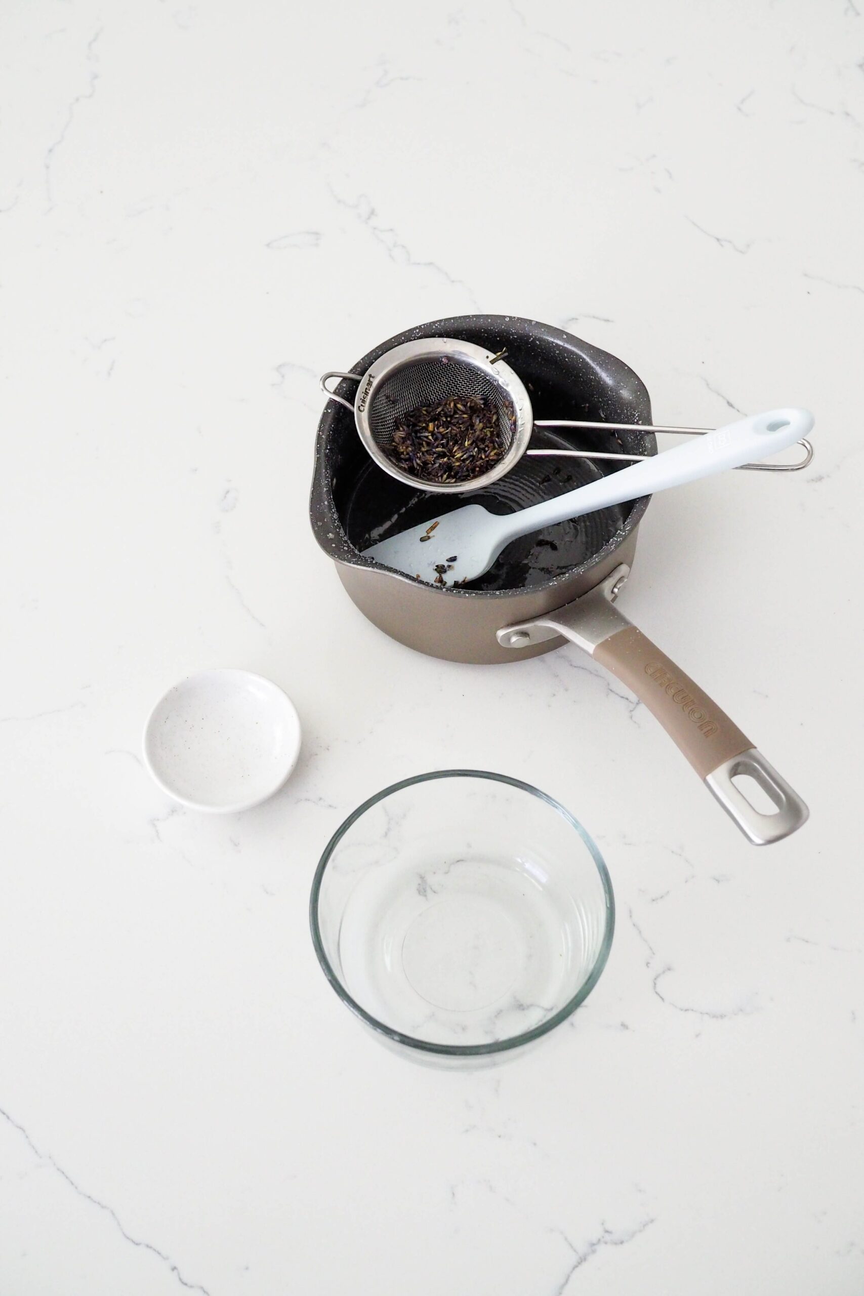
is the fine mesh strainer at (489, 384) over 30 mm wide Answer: Yes
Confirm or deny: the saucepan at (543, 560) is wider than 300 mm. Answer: No
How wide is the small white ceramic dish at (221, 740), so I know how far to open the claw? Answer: ~77 mm
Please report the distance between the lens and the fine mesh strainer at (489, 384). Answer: ~753 mm
